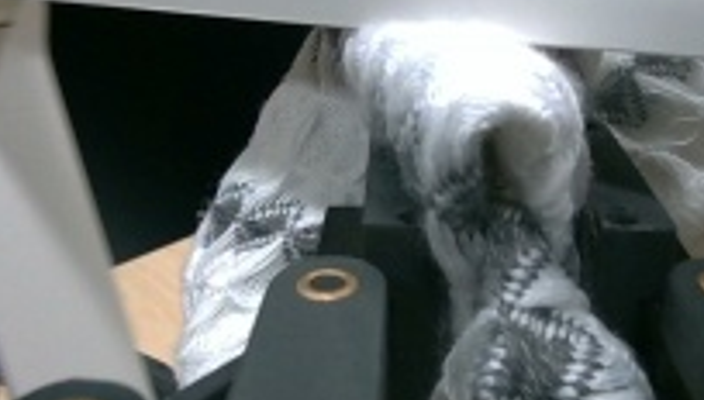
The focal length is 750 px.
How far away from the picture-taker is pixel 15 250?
22.0 centimetres

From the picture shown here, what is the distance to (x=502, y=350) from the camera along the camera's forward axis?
7.4 cm

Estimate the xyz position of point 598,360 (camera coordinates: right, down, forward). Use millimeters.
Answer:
(24, 15, 72)

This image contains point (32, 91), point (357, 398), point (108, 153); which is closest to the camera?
point (357, 398)

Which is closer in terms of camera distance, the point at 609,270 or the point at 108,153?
the point at 609,270

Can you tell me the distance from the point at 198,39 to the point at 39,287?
4.084 feet

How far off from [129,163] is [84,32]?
24.6cm

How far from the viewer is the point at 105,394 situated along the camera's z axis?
0.067 m

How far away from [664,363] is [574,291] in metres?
0.011

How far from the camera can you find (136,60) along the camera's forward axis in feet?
4.346

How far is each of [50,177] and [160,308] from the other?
1.209ft

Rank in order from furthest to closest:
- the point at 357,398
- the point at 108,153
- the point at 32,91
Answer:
1. the point at 108,153
2. the point at 32,91
3. the point at 357,398

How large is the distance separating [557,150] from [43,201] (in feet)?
0.595

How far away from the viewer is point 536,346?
2.91 inches

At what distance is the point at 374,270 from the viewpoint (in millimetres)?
78

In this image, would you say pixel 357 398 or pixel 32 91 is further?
pixel 32 91

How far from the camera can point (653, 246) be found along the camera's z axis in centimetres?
7.6

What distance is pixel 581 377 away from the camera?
0.072 meters

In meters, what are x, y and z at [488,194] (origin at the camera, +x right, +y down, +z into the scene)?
(0.015, -0.001, 0.079)

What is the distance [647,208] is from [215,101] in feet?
4.721

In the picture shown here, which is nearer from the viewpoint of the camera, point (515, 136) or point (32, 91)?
point (515, 136)

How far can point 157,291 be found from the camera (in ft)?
1.967

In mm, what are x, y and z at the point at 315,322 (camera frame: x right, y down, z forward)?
(-3, 11, 70)
